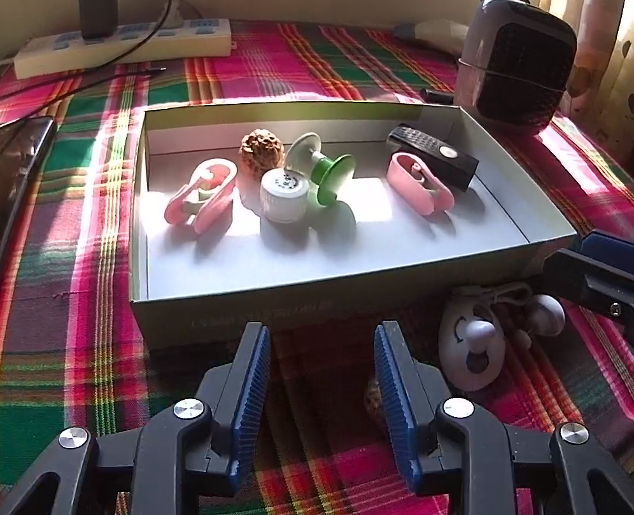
[request] Find the depth of the surface at (180, 410). Use mm.
[reply] 79
[request] Find a brown walnut. Give the pixel, then the depth in mm.
[reply] (261, 151), 220 millimetres
[request] How far back is the surface at (537, 289) relative to the surface at (626, 451), as seen by the camera, in mm?
[reply] 70
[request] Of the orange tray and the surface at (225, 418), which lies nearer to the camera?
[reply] orange tray not found
[request] Where in the image do you see the green spool, and how far from the camera (in mm)?
[reply] (322, 174), 219 millimetres
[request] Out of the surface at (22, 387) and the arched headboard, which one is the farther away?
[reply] no arched headboard in this image
